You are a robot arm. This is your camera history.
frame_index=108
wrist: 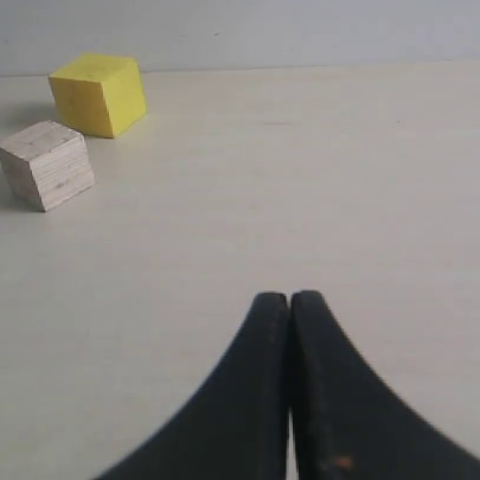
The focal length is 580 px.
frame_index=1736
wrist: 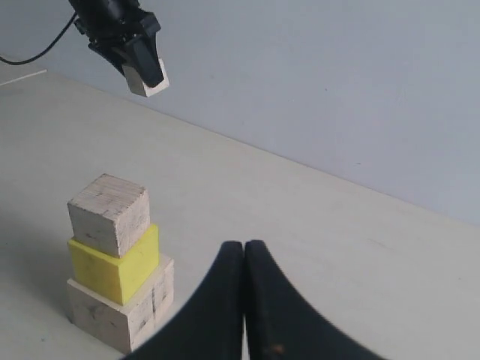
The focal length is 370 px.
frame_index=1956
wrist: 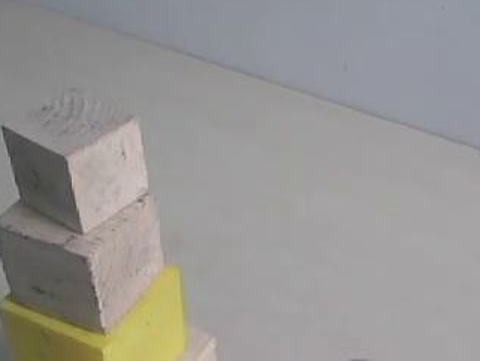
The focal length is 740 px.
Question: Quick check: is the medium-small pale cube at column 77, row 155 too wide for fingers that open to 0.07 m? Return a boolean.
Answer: false

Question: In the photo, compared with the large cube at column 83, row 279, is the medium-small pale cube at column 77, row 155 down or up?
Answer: up

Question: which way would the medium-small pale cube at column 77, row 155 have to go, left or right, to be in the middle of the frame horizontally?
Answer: right

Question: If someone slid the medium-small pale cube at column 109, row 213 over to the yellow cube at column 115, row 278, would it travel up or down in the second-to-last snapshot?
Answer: down

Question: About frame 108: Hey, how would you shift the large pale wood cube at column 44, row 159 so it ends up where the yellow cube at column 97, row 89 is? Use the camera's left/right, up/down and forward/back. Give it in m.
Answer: right 0.014 m, then up 0.067 m, then forward 0.086 m

